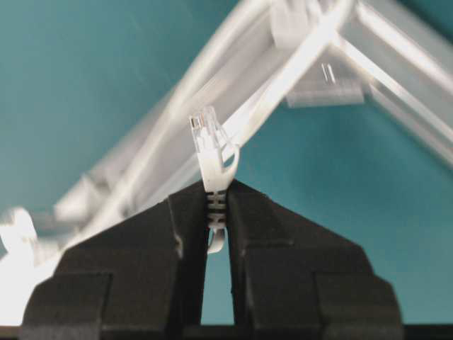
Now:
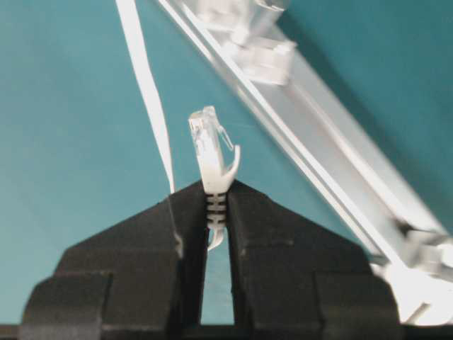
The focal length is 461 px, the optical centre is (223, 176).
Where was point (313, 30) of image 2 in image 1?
out of view
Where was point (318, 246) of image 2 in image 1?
on the gripper
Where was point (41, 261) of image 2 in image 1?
out of view
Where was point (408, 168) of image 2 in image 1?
out of view
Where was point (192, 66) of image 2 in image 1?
out of view
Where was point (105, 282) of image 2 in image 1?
on the gripper
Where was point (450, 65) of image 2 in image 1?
out of view
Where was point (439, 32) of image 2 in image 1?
out of view
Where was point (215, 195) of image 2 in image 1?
moved
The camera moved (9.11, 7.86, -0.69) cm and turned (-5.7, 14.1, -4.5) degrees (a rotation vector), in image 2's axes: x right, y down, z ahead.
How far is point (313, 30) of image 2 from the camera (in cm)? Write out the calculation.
Same point in image 1: out of view, so can't triangulate
Estimated depth ≈ 25.9 cm
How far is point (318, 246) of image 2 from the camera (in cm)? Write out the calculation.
Same point in image 1: it moves with the camera, so can't triangulate
Estimated depth ≈ 8.7 cm
